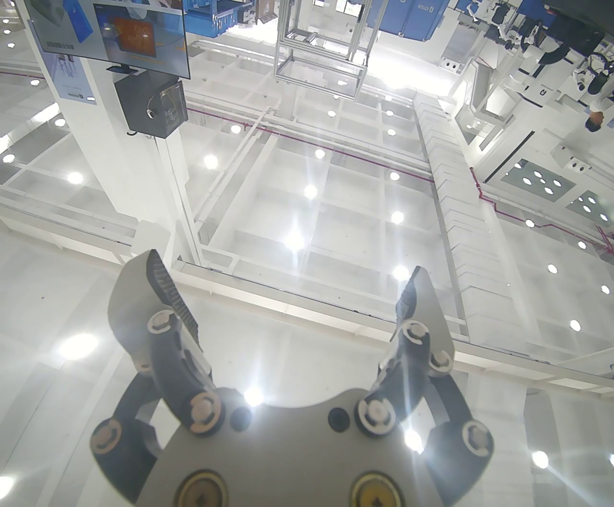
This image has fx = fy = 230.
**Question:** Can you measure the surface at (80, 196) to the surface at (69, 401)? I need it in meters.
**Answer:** approx. 2.80 m

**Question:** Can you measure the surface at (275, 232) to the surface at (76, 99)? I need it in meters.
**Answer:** approx. 2.64 m

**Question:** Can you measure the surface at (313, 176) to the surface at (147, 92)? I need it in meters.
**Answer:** approx. 3.37 m

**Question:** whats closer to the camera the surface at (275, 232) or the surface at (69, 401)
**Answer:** the surface at (69, 401)

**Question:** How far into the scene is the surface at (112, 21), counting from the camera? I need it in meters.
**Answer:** approx. 0.88 m

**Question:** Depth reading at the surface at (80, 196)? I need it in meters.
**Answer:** approx. 3.30 m

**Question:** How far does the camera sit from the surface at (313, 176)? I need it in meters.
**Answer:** approx. 4.29 m

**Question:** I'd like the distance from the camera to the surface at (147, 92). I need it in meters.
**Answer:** approx. 1.17 m

